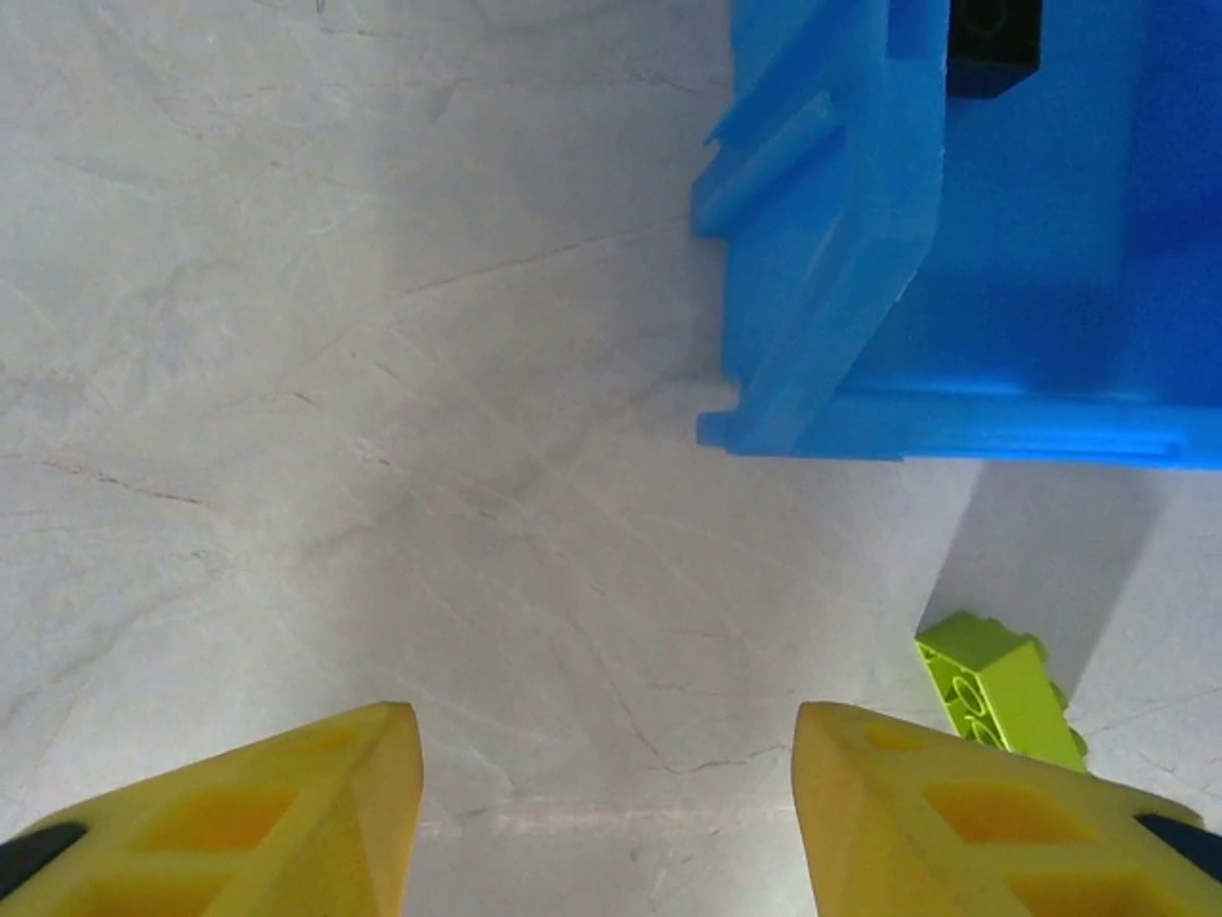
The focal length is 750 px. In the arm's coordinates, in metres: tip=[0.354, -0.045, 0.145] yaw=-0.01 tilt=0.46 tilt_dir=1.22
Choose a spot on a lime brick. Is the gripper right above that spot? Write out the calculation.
Lime brick: at (997, 684)
Where the gripper would land: (533, 573)
Error right in the picture: about 0.125 m
Error up in the picture: about -0.031 m
Picture right, in the arm's axes = (cos(yaw), sin(yaw)) = (cos(-0.01), sin(-0.01)) = (1.000, -0.010)
Picture up, in the arm's axes = (-sin(yaw), cos(yaw)) = (0.010, 1.000)
Move = error right * picture right + error up * picture up = 0.125 * (1.000, -0.010) + (-0.031) * (0.010, 1.000) = (0.125, -0.032) m
Target = tip + move = (0.354, -0.045) + (0.125, -0.032) = (0.479, -0.077) m
Length of the move = sqrt(0.125^2 + (-0.032)^2) = 0.129 m
Lined up (within 0.02 m)? 0.129 >= 0.02, so no
